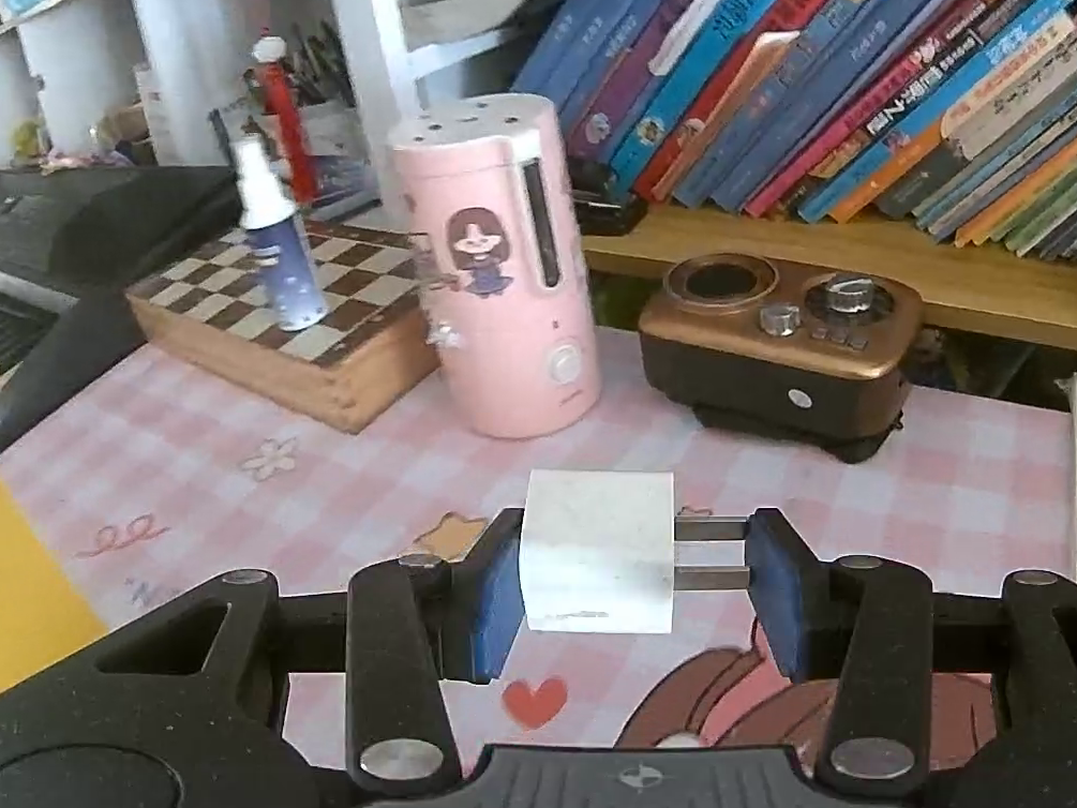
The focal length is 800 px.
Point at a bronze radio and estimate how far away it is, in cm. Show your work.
Pixel: (776, 342)
Edge pixels: (638, 322), (906, 377)
Size in pixels = √((906 − 638)² + (377 − 322)²) = 274 px
Real size ≈ 13.4 cm
Depth = focal length × real size / size in pixels = 800 × 13.4 / 274 = 39.1 cm
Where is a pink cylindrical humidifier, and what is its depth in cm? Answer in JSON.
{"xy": [505, 278], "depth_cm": 36.7}
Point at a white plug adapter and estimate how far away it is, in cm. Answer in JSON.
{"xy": [598, 551], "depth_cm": 12.8}
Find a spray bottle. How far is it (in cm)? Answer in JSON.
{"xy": [274, 239], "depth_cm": 42.0}
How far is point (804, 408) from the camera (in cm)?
37.0
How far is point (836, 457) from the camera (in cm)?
37.6
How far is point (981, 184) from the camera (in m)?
0.439
